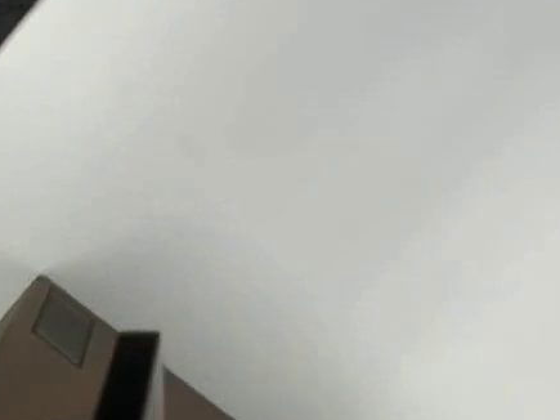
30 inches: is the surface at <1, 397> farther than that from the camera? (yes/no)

no

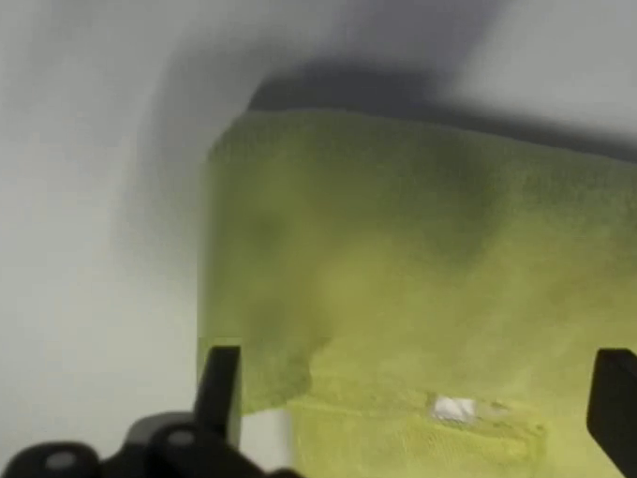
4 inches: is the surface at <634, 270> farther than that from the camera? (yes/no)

yes

